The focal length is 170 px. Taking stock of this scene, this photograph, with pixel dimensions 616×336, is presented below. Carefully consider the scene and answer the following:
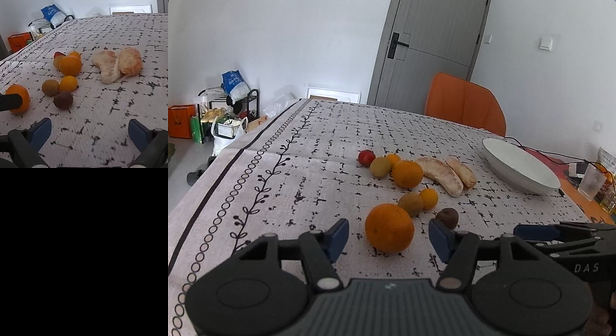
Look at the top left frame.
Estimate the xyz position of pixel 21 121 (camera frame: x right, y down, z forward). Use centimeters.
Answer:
(-8.8, 5.3, 21.8)

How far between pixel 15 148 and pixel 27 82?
241mm

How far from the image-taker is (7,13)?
2.363 m

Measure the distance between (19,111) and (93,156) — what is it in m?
0.126

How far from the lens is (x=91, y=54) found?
335mm

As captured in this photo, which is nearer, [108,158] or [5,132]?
[108,158]

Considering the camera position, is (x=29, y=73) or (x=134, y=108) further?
(x=29, y=73)

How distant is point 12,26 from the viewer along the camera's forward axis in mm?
2486

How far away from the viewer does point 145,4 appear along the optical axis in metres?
1.513

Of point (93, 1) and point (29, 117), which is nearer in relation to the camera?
point (29, 117)

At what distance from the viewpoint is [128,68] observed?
0.232 meters

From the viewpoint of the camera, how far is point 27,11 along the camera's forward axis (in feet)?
7.209

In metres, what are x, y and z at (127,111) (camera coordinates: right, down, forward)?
(0.051, 0.032, 0.191)

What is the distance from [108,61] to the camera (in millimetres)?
265

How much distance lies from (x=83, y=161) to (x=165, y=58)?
21.4 cm

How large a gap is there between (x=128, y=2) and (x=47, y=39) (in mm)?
1439

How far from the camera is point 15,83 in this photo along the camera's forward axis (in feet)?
0.990

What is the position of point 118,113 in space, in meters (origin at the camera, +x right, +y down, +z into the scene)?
(0.040, 0.034, 0.192)

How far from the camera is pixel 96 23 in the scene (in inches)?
20.21

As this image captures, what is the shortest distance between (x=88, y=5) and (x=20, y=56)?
1.631 meters

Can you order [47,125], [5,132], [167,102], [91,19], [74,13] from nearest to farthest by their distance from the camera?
1. [47,125]
2. [167,102]
3. [5,132]
4. [91,19]
5. [74,13]

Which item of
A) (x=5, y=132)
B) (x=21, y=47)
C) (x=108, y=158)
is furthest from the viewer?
(x=21, y=47)

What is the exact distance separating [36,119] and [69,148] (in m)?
0.073
